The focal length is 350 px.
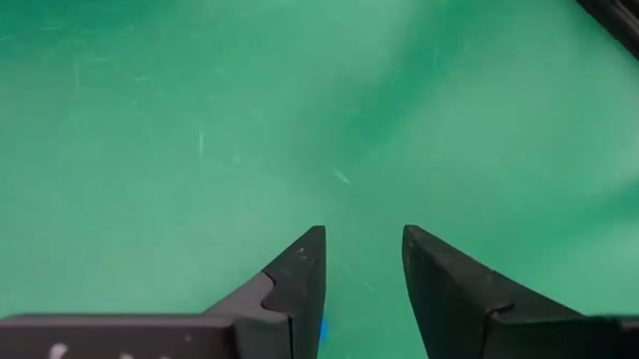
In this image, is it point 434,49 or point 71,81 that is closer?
point 71,81

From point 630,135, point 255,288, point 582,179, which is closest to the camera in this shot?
point 255,288

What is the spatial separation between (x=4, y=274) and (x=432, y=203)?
219 millimetres

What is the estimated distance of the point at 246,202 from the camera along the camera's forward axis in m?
0.190

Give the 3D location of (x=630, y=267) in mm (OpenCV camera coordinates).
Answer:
(228, 65, 245)

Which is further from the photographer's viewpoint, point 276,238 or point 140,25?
point 140,25

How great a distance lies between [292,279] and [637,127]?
0.390 meters

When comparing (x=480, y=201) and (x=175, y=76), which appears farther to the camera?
(x=480, y=201)

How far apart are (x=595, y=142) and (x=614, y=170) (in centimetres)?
2.7

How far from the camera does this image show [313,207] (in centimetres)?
20.0

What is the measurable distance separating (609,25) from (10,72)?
514 mm

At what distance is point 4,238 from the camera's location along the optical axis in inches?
6.07

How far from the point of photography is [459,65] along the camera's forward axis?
0.907 ft

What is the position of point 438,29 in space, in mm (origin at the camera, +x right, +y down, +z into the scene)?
(98, -123, 286)

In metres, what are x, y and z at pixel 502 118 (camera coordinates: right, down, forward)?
(0.142, -0.048, 0.267)

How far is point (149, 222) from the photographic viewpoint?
0.567 feet

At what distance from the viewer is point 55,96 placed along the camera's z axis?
0.183 meters

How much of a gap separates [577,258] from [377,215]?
151 mm

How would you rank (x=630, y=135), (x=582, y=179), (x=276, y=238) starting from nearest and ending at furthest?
(x=276, y=238) → (x=582, y=179) → (x=630, y=135)

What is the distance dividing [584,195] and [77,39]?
356mm

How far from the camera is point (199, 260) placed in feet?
0.566

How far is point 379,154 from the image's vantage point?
0.736ft

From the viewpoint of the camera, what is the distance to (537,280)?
220 mm
